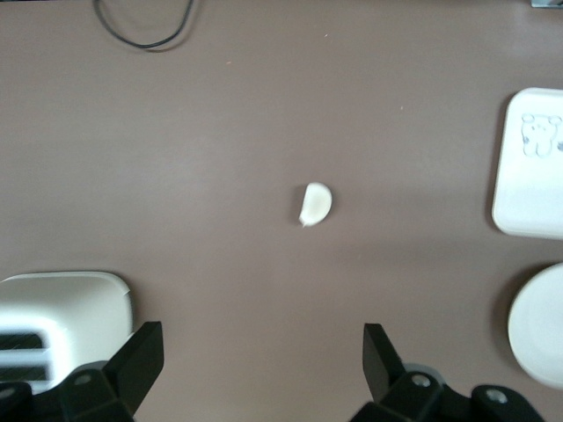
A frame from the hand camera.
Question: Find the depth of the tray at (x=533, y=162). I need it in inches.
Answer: 20.7 inches

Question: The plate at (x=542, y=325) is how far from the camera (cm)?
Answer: 55.0 centimetres

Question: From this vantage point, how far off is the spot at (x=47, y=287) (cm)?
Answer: 48.6 centimetres

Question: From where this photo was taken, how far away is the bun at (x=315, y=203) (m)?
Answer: 0.533 metres

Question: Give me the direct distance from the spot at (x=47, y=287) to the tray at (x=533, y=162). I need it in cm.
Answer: 75.3 centimetres

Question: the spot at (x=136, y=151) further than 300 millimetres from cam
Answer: Yes

